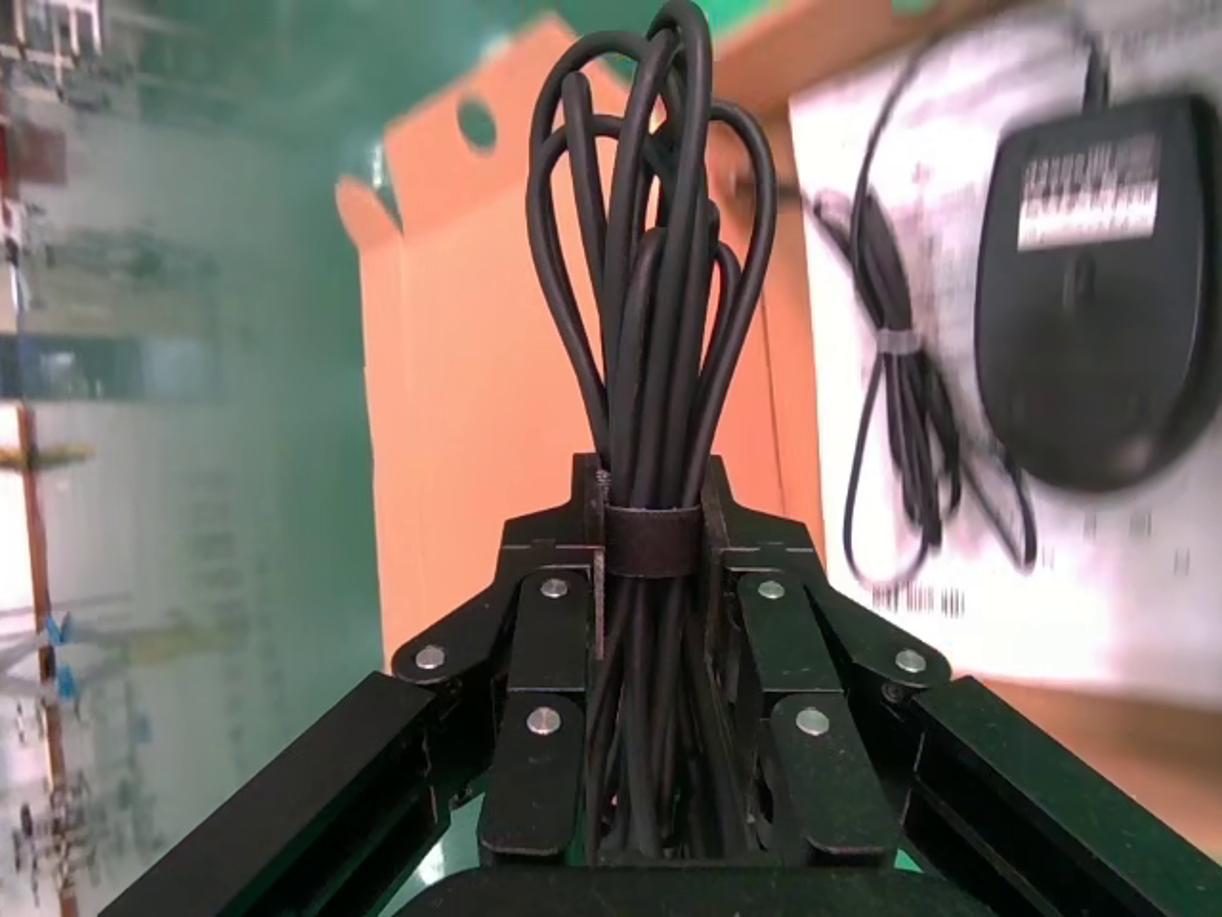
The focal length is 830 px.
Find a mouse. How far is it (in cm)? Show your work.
Pixel: (1100, 287)
Endpoints: (1107, 109), (1107, 491)
Span in the image = 491 - 109 = 382 px
True span ≈ 10.3 cm
Distance = focal length * true span / span in the image = 830 * 10.3 / 382 = 22.4 cm
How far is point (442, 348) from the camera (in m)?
0.425
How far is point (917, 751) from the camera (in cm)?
10.2
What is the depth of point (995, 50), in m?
0.249
